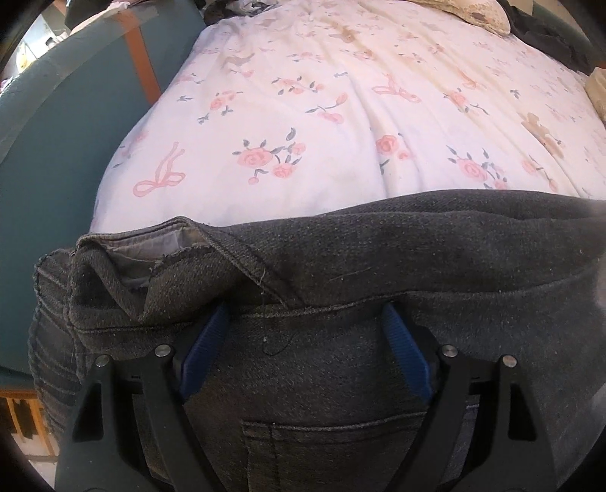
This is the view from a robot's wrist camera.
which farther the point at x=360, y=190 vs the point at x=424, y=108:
the point at x=424, y=108
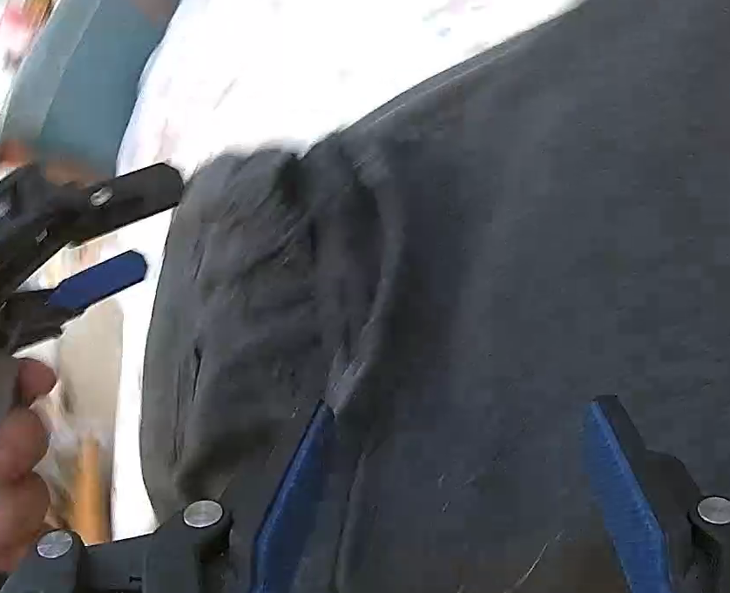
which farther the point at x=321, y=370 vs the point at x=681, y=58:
the point at x=321, y=370
